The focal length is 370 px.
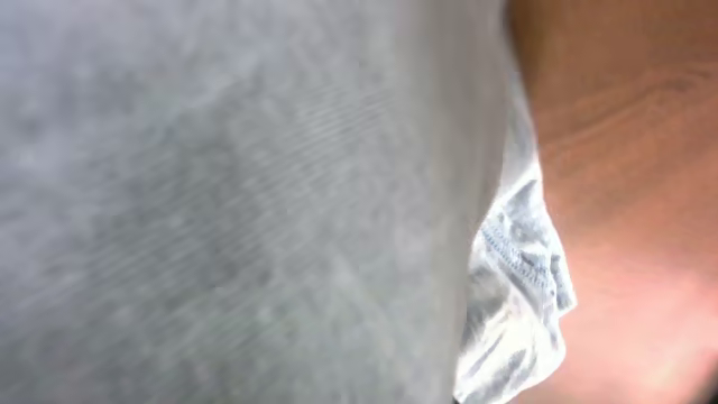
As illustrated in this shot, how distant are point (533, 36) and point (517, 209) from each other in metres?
0.101

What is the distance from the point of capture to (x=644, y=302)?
0.967 feet

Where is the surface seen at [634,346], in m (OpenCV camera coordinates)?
(0.221, 0.115, 0.290)

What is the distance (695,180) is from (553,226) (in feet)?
0.693

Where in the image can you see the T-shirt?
[224, 202]

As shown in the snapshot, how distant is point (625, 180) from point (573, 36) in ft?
0.380

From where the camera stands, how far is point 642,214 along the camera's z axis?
0.934 feet

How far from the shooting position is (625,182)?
27.0 centimetres

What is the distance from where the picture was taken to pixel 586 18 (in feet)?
0.768

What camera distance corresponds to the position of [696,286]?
0.342 m

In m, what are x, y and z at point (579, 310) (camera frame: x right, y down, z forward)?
(0.151, 0.074, 0.249)

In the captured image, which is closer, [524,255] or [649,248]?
[524,255]

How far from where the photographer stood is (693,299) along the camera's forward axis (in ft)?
1.119

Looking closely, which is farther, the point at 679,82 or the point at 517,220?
the point at 679,82

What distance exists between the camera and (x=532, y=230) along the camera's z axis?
21.2 cm

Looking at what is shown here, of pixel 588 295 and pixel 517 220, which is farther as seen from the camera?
pixel 588 295

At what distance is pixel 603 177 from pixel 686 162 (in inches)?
5.26

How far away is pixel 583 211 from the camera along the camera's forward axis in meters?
0.245
